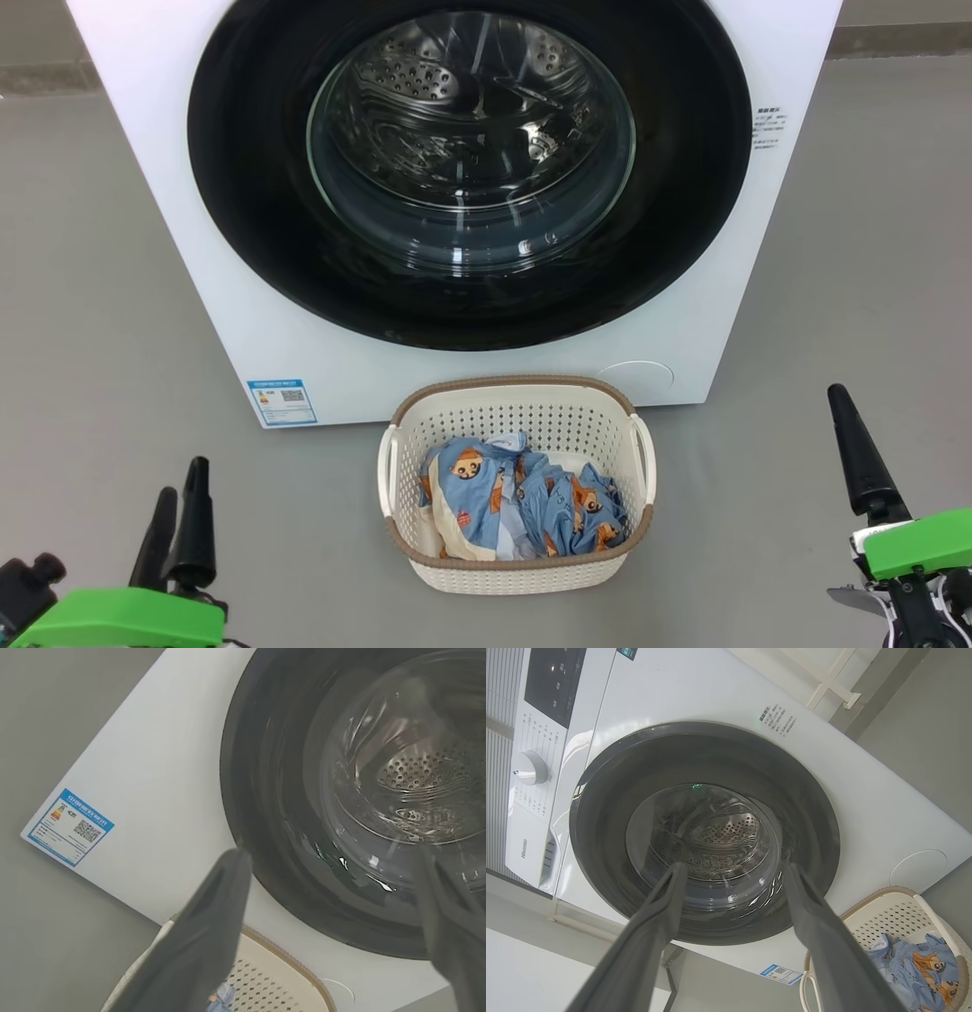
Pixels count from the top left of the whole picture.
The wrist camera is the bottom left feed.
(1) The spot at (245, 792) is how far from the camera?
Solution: Approx. 0.447 m
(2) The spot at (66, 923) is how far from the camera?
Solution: Approx. 0.597 m
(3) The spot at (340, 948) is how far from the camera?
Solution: Approx. 0.601 m
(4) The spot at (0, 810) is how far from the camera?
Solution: Approx. 0.630 m
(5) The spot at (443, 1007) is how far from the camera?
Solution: Approx. 1.054 m
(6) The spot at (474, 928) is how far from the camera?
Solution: Approx. 0.069 m
